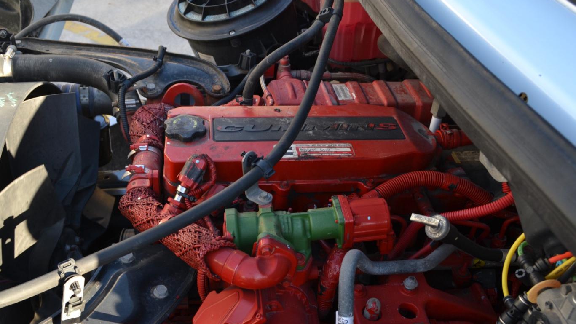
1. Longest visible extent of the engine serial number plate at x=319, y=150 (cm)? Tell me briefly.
Roughly 15 cm at its longest.
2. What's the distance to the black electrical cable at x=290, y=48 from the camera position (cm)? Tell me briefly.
Maybe 177 cm.
